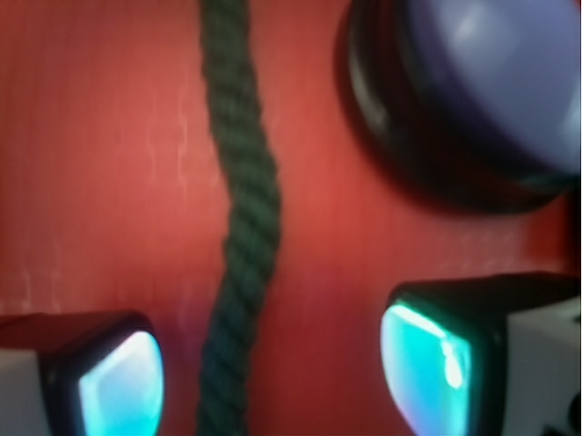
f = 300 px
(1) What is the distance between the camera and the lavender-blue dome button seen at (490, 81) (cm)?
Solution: approx. 6.2 cm
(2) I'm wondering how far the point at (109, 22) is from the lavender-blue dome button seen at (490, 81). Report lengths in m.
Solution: approx. 0.111 m
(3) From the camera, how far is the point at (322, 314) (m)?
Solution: approx. 0.091 m
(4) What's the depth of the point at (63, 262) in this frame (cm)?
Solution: approx. 8.5 cm
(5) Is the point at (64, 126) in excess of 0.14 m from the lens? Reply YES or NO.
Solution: NO
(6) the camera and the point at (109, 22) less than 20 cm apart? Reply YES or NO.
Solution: YES
